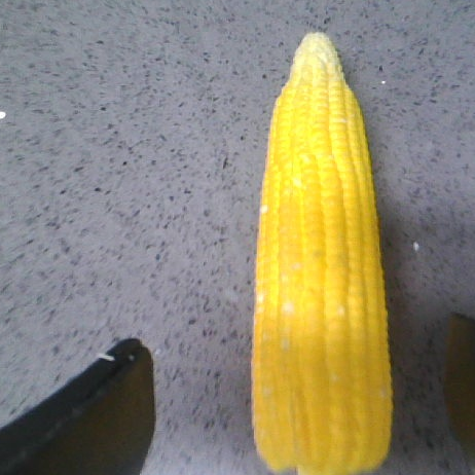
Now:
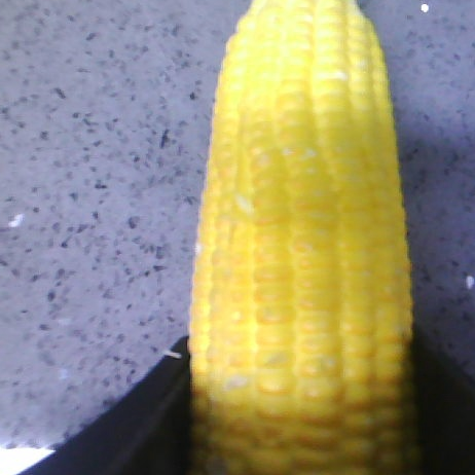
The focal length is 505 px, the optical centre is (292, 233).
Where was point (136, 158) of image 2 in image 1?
[208, 175]
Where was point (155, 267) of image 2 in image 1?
[220, 240]
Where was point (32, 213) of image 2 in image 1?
[146, 208]
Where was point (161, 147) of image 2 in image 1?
[223, 168]
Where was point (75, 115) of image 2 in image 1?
[172, 150]
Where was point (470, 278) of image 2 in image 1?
[420, 246]
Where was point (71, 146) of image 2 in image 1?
[170, 168]
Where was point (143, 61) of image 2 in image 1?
[212, 118]
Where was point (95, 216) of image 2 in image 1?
[184, 209]
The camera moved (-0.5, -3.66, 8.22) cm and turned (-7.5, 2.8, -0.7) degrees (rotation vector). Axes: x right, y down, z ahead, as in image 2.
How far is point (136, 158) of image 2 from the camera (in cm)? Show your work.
Same point in image 1: (208, 175)
Lens distortion: small
Without the rotation = (208, 175) rotated by (7.5, -2.8, 0.7) degrees = (181, 104)
Disparity in y = 104 − 158 = -54 px
Pixels from centre = 104 − 233 = -129 px
Depth = (focal length × move down − pixels from centre × move ahead) ÷ disparity = (505 × (-3.66) − (-129) × 8.22) ÷ (-54) = (-1848.3 − (-1060.38)) ÷ (-54) = -787.92 ÷ (-54) = 14.6 cm
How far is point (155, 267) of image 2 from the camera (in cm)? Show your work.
Same point in image 1: (220, 240)
Lens distortion: small
Without the rotation = (220, 240) rotated by (7.5, -2.8, 0.7) degrees = (194, 172)
Disparity in y = 172 − 267 = -95 px
Pixels from centre = 172 − 233 = -61 px
Depth = (focal length × move down − pixels from centre × move ahead) ÷ disparity = (505 × (-3.66) − (-61) × 8.22) ÷ (-95) = (-1848.3 − (-501.42)) ÷ (-95) = -1346.88 ÷ (-95) = 14.2 cm
